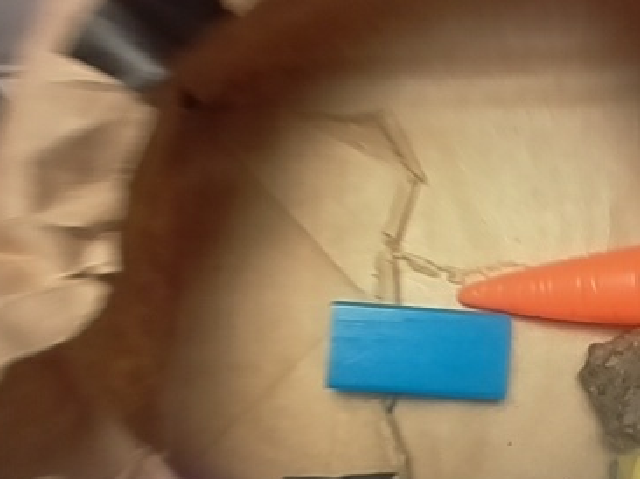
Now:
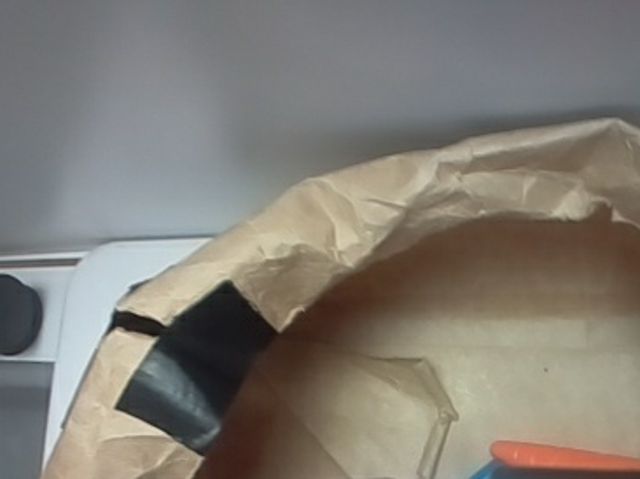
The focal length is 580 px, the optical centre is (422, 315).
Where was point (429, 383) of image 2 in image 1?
[397, 143]
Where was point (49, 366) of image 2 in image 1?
hidden
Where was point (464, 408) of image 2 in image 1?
[433, 170]
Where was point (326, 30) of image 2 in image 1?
out of view
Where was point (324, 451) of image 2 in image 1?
[289, 217]
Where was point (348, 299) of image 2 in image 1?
[315, 63]
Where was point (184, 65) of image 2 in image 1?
out of view
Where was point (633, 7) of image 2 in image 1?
out of view
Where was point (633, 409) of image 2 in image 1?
[603, 166]
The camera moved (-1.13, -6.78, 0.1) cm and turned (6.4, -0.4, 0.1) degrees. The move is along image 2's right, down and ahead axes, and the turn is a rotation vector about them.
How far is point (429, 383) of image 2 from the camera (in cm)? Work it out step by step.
Same point in image 1: (397, 143)
Lens distortion: small
With the camera's turn undone = (397, 143) rotated by (-6.4, 0.4, -0.1) degrees = (401, 212)
Shift in y = 212 − 383 = -171 px
Pixels from centre = 212 − 315 = -103 px
Depth = (focal length × move down − pixels from centre × move ahead) ÷ shift = (580 × (-6.78) − (-103) × 0.1) ÷ (-171) = (-3932.4 − (-10.3)) ÷ (-171) = -3922.1 ÷ (-171) = 22.9 cm
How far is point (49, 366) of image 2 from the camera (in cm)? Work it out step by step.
Same point in image 1: hidden, so can't triangulate
Estimated depth ≈ 28.8 cm
